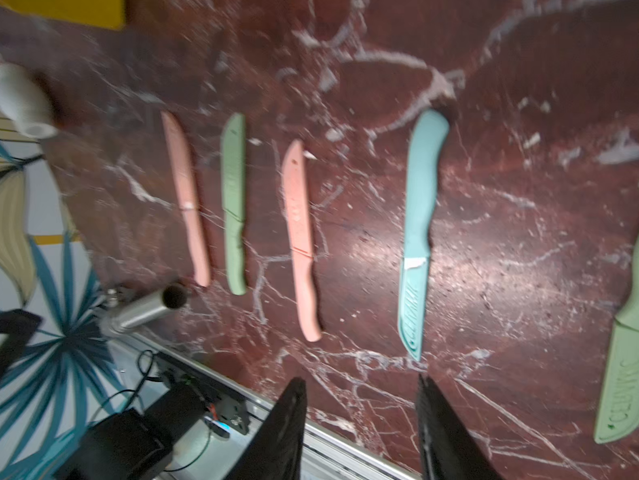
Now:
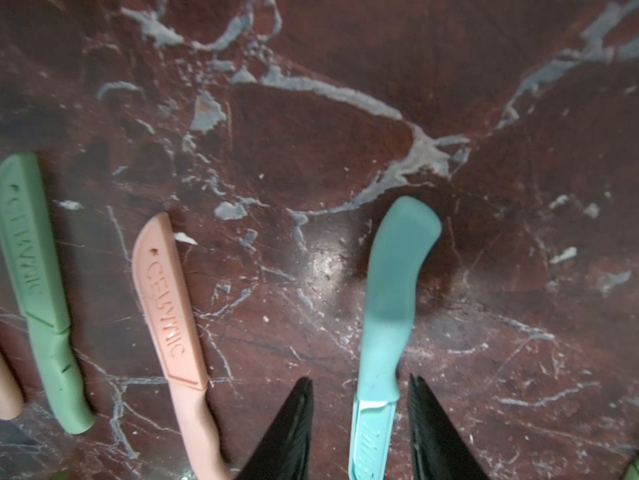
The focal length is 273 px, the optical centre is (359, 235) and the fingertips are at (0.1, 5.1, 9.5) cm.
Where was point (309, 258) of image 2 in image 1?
[376, 160]
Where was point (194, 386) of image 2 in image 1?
[306, 254]
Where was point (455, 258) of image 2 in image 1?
[462, 150]
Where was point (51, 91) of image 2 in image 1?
[256, 80]
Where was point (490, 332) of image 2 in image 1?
[490, 204]
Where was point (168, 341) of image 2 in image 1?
[295, 222]
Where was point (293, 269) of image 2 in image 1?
[367, 169]
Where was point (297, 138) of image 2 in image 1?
[371, 86]
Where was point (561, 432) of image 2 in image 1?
[553, 291]
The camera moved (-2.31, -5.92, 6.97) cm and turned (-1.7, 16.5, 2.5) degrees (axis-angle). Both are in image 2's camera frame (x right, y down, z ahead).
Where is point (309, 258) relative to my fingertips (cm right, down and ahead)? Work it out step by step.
In image 1: (376, 160)
Lens distortion: small, but non-square pixels can throw off triangulation
Depth ≈ 10.6 cm
Right of the camera = (x − centre x) × depth / focal length = (309 − 359) × 10.6 / 273 = -1.9 cm
Down from the camera = (y − centre y) × depth / focal length = (258 − 235) × 10.6 / 273 = 0.9 cm
Offset = (right, down, depth) − fingertips = (-1.9, 0.9, 10.6) − (0.1, 5.1, 9.5) = (-2.0, -4.2, 1.1) cm
Would closing now pinch that exact spot? no
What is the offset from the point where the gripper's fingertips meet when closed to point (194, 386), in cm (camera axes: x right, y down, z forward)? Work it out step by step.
In image 1: (306, 254)
Lens distortion: small
Corrected for the turn = (306, 254) rotated by (1.7, -16.5, -2.5) degrees = (218, 252)
Shift in y = 252 − 386 = -134 px
Pixels from centre = 252 − 235 = 17 px
Depth = (focal length × move down − pixels from centre × move ahead) / shift = (273 × (-5.92) − 17 × 6.97) / (-134) = (-1616.16 − 118.49) / (-134) = -1734.65 / (-134) = 12.9 cm
Right of the camera ≈ -7.8 cm
Down from the camera ≈ 6.7 cm
Offset = (right, down, depth) − fingertips = (-7.8, 6.7, 12.9) − (0.1, 5.1, 9.5) = (-7.9, 1.6, 3.4) cm
Would closing now pinch that exact spot? no
